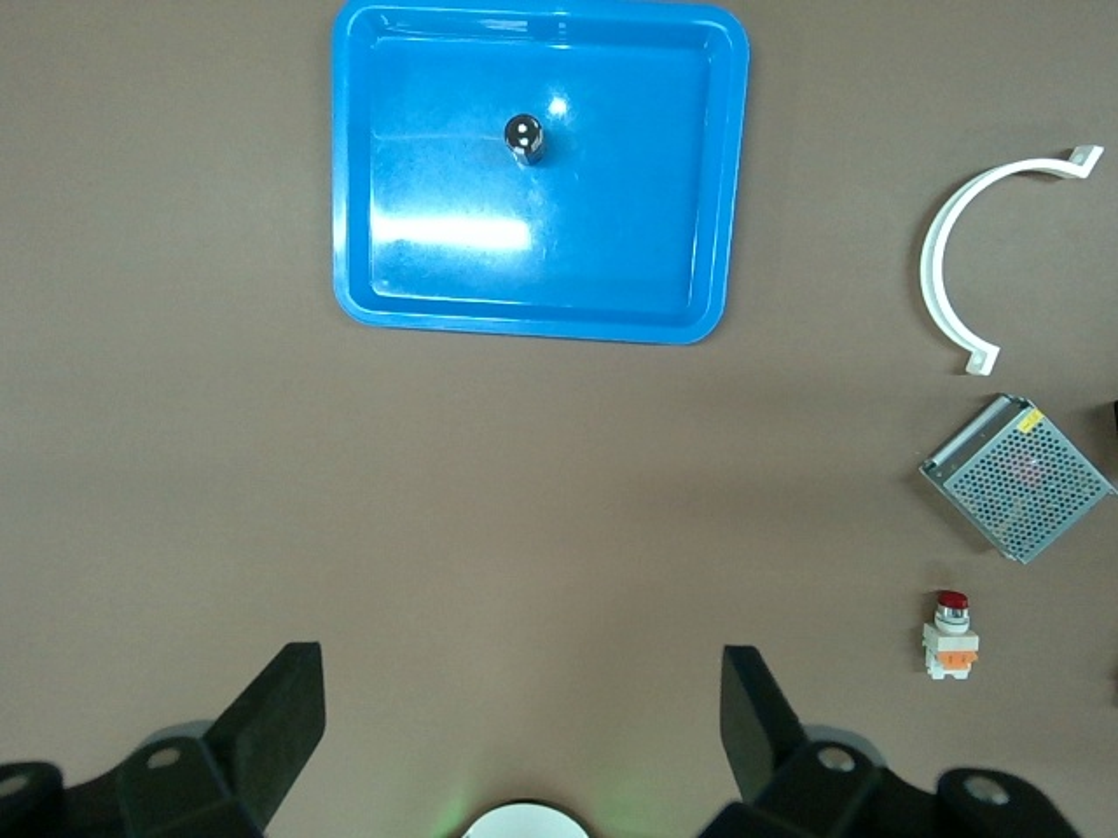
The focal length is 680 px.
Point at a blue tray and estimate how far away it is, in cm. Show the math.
Pixel: (600, 243)
Edges: (334, 154), (735, 177)
Apparent size = √((735 - 334)² + (177 - 154)²) = 402 px
Physical size ≈ 33.0 cm
Depth = focal length · physical size / apparent size = 680 · 33.0 / 402 = 55.8 cm
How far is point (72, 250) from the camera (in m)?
0.60
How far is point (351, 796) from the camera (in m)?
0.70
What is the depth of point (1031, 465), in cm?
57.4
